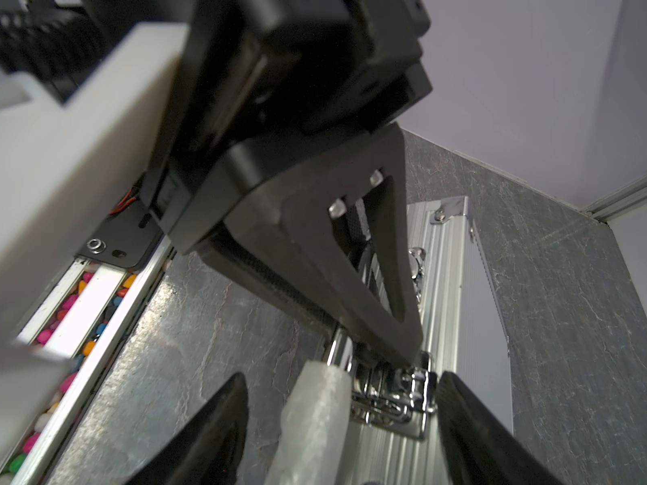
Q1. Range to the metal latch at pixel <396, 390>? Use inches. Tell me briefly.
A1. Around 3.9 inches.

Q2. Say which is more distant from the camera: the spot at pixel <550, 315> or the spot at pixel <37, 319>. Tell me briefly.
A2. The spot at pixel <550, 315> is further away.

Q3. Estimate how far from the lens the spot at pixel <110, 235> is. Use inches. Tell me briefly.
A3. Depth: 10.1 inches.

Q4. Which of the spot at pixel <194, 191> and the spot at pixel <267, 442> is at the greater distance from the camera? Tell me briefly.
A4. The farther one is the spot at pixel <267, 442>.

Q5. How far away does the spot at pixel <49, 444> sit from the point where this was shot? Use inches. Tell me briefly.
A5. Somewhere near 7.8 inches.

